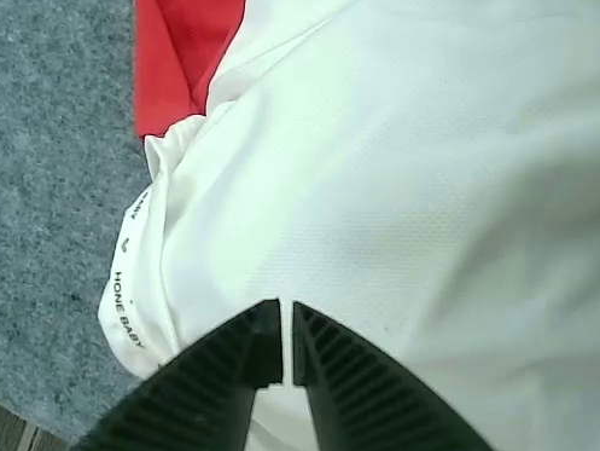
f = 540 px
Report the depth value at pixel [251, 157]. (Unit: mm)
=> 168 mm, roughly.
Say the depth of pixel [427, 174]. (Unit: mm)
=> Depth: 146 mm.
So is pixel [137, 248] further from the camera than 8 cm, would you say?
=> Yes
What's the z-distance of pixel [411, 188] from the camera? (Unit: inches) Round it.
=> I'd say 6 in.
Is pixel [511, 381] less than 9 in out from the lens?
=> Yes
